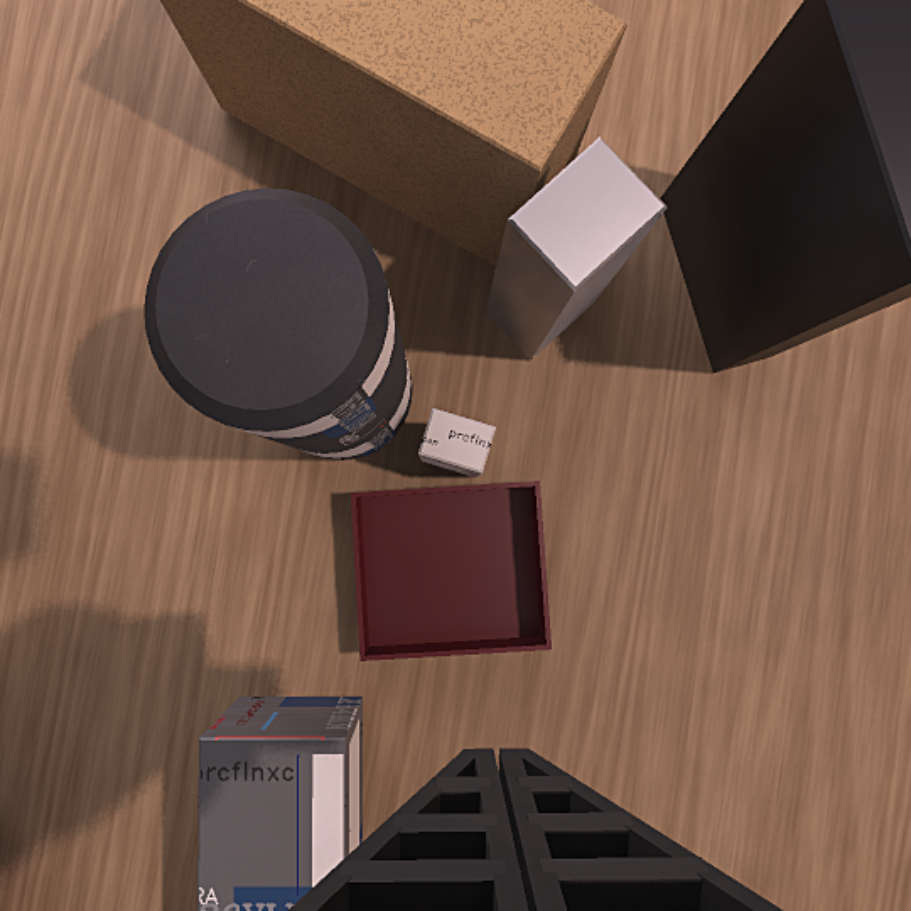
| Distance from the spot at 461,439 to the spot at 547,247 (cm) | 7.0 cm |
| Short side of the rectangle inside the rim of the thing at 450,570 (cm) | 5.6 cm |
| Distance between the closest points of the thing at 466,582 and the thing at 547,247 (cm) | 4.7 cm |
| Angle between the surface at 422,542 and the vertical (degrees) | 90 degrees |
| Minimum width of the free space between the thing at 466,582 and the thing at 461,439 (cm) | 0.3 cm |
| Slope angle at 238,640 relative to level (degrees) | 0 degrees |
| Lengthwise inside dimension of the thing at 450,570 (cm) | 6.5 cm |
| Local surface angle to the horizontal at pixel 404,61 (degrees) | 0 degrees |
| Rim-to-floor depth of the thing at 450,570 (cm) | 1.7 cm |
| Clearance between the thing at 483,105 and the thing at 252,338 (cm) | 4.5 cm |
